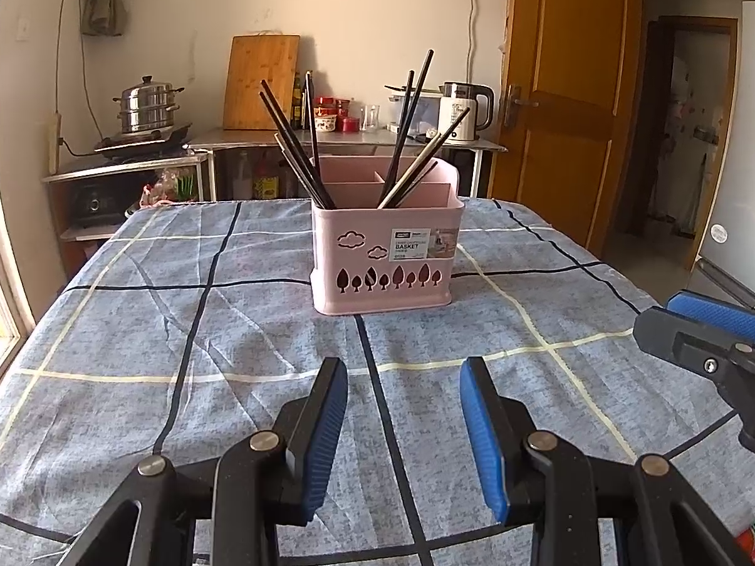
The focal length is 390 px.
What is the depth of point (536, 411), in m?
0.280
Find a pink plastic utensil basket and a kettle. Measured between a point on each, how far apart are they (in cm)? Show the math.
Pink plastic utensil basket: at (378, 261), depth ≈ 37.8 cm
Kettle: at (458, 94), depth ≈ 134.6 cm
Offset across the image ≈ 68.8 cm
Depth offset = 134.6 − 37.8 = 96.8 cm
Total distance = √(offset across the image² + depth offset²) = √(68.8² + 96.8²) = 118.8 cm
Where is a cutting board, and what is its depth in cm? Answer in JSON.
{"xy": [259, 57], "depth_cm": 142.4}
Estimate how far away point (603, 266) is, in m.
0.535
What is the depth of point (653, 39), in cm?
227.6
